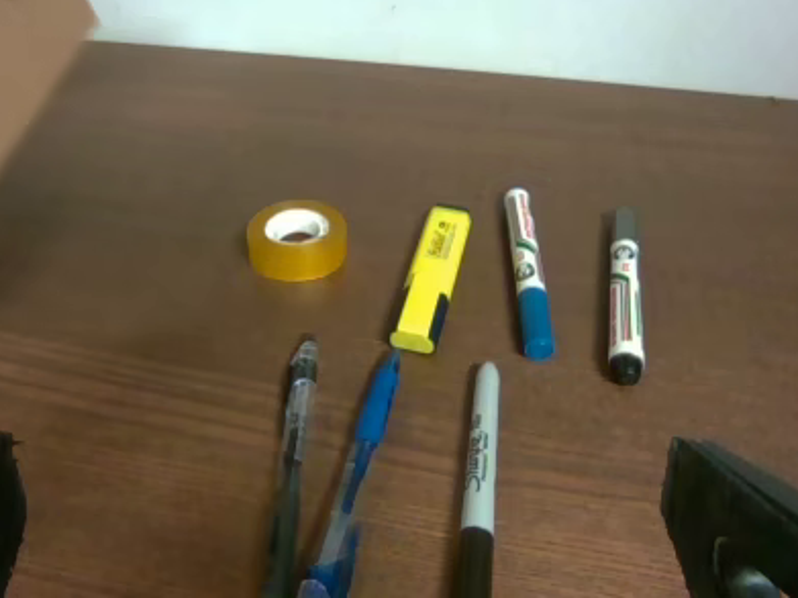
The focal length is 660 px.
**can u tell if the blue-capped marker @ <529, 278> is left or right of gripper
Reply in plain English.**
To grasp the blue-capped marker @ <529, 278>, the jaws have to slide right.

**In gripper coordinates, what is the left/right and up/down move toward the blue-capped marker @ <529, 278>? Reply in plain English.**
The alignment correction needed for the blue-capped marker @ <529, 278> in gripper coordinates is 9.3 centimetres to the right and 9.8 centimetres down.

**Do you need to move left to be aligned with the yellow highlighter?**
no

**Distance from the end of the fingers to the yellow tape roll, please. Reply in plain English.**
The gap from the gripper tips to the yellow tape roll is around 29.4 centimetres.

